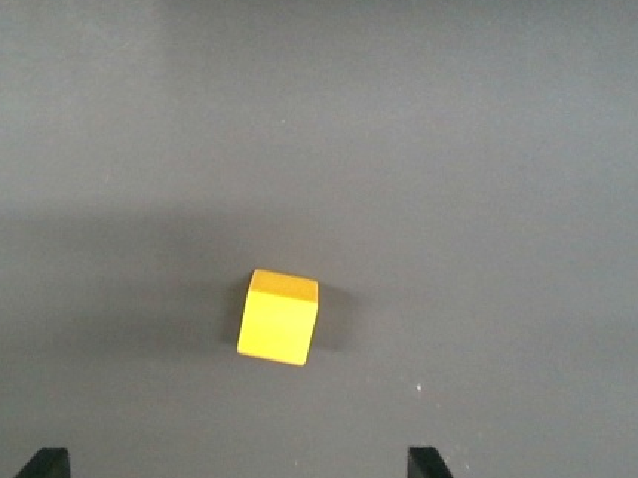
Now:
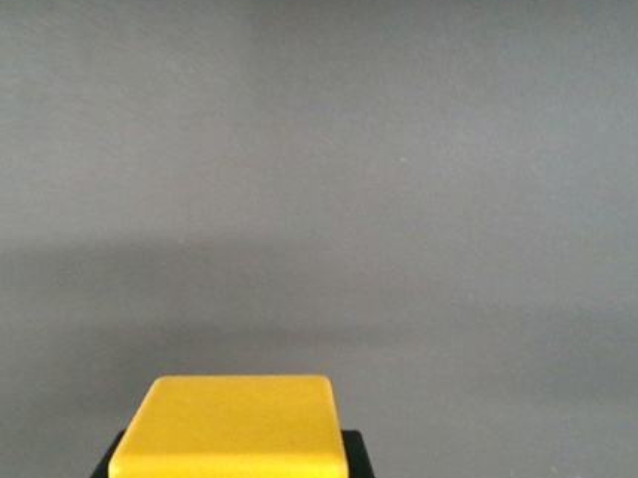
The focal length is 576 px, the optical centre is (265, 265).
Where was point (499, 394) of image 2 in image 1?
[358, 314]
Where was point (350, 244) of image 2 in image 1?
[242, 187]
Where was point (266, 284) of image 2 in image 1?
[174, 216]
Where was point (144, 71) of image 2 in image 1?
[78, 37]
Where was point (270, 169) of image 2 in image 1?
[179, 123]
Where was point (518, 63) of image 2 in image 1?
[376, 47]
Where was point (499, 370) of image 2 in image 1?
[358, 295]
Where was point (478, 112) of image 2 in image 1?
[344, 85]
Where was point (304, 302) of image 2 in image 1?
[205, 232]
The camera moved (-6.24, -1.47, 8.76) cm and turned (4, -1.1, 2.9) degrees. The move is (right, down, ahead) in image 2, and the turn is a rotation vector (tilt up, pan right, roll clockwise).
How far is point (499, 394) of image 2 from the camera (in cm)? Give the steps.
Match in image 1: (358, 314)
Lens distortion: small
With the camera's turn undone = (358, 314) rotated by (-4, 1.1, -2.9) degrees = (374, 350)
Disparity in x = 374 - 499 = -125 px
Pixels from centre = 374 - 265 = 109 px
Depth = (focal length × move right - pixels from centre × move ahead) / disparity = (576 × (-6.24) - 109 × 8.76) / (-125) = (-3594.24 - 954.84) / (-125) = -4549.08 / (-125) = 36.4 cm
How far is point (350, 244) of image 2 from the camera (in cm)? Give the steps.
Match in image 1: (242, 187)
Lens distortion: small
With the camera's turn undone = (242, 187) rotated by (-4, 1.1, -2.9) degrees = (250, 229)
Disparity in x = 250 - 350 = -100 px
Pixels from centre = 250 - 265 = -15 px
Depth = (focal length × move right - pixels from centre × move ahead) / disparity = (576 × (-6.24) - (-15) × 8.76) / (-100) = (-3594.24 - (-131.4)) / (-100) = -3462.84 / (-100) = 34.6 cm
